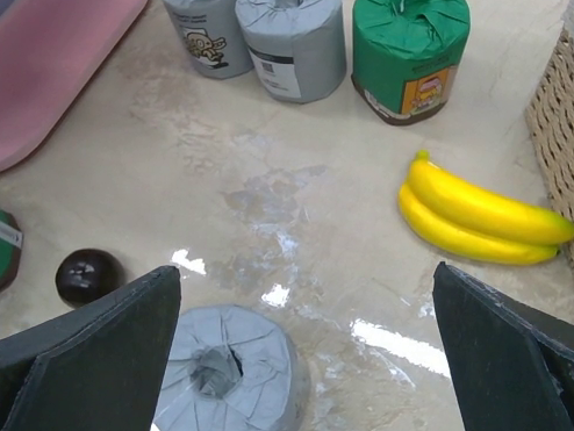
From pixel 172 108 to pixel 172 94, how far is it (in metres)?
0.023

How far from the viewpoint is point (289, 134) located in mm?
531

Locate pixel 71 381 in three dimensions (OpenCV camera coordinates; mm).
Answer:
(-39, 30, 84)

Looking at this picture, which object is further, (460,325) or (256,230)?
(256,230)

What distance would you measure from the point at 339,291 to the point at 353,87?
24.8cm

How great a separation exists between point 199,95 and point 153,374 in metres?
0.497

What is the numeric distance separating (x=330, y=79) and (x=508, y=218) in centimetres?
25.4

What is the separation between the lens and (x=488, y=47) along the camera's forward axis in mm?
536

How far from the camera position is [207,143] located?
21.46 inches

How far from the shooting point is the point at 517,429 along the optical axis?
0.283 feet

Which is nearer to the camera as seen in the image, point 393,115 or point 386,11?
point 386,11

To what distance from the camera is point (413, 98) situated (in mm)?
465

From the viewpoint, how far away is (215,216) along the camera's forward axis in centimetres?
50.2

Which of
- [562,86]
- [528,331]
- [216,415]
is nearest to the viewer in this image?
[528,331]

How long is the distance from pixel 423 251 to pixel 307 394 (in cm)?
17.5

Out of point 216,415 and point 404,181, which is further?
point 404,181

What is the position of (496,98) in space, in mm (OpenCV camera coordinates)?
(237, -133, 504)

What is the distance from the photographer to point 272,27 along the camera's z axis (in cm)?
45.4

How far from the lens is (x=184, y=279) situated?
47.8 centimetres

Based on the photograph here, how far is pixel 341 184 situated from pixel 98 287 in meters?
0.264

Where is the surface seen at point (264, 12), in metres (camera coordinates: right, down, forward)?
(-0.023, -0.205, 0.462)

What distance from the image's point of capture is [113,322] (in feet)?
0.333

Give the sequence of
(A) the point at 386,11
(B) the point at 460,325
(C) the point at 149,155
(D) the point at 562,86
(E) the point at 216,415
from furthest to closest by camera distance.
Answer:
(C) the point at 149,155, (A) the point at 386,11, (D) the point at 562,86, (E) the point at 216,415, (B) the point at 460,325
